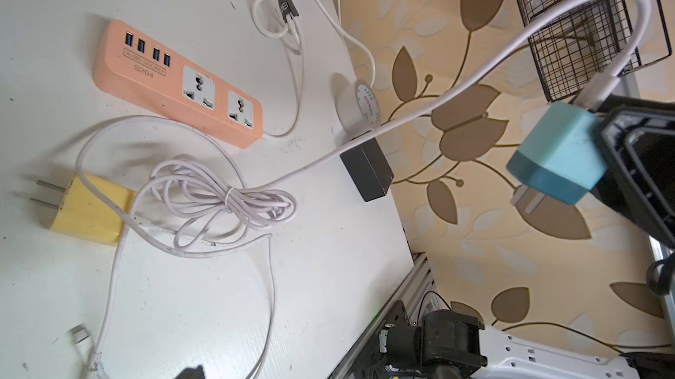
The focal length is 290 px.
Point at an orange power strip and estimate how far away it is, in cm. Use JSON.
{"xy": [140, 72], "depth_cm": 25.0}
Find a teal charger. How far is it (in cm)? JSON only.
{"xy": [557, 162], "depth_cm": 17.5}
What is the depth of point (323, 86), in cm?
53.5
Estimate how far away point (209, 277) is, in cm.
29.0
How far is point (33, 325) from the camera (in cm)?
19.0
